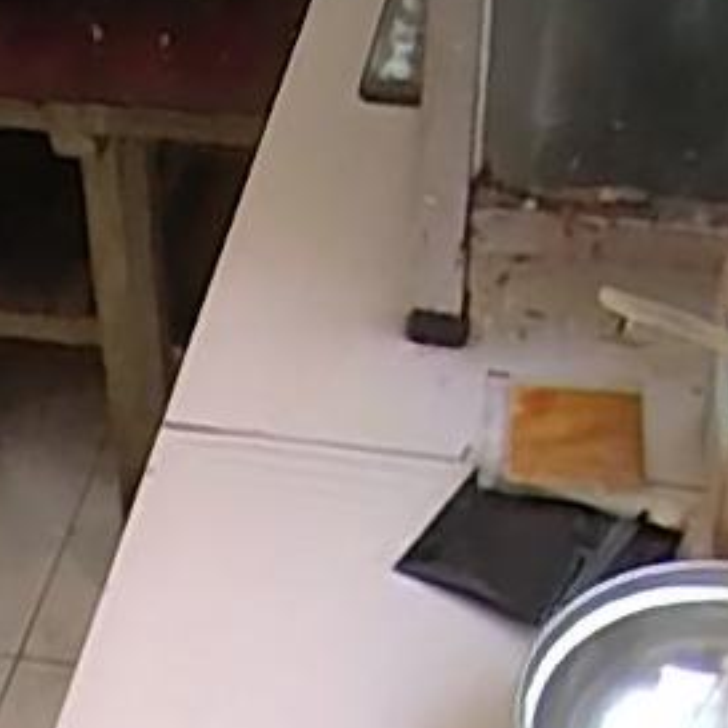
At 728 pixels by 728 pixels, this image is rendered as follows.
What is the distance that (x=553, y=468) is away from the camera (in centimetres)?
66.3

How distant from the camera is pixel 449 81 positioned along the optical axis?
64.9 cm

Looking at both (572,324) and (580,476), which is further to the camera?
(572,324)

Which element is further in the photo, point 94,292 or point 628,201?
point 94,292

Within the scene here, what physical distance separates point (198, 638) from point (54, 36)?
70.5cm

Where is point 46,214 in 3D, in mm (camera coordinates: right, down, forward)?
(-267, -126, 1331)

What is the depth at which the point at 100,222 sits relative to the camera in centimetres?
131.9

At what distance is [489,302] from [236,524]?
17.2 cm

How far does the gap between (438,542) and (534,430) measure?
0.074 m

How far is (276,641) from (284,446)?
9.3cm

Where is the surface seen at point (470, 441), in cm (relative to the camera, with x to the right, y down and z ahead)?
(4.6, 3.3, 69.4)

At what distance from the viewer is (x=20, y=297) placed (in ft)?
4.663

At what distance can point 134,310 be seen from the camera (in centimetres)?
137.7

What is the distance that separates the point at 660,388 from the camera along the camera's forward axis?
0.693 meters

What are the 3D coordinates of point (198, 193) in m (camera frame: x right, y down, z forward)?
(-0.130, -0.134, 1.249)

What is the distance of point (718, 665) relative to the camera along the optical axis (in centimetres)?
54.8

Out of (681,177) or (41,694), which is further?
(41,694)

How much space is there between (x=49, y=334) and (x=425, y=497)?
2.804ft

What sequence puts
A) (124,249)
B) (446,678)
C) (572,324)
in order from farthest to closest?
(124,249), (572,324), (446,678)

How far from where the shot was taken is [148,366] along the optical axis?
54.79 inches

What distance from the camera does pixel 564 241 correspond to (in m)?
0.677

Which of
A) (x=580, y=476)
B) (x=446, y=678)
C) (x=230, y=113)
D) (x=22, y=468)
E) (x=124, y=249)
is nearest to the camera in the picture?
(x=446, y=678)

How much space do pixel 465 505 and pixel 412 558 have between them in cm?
3.5
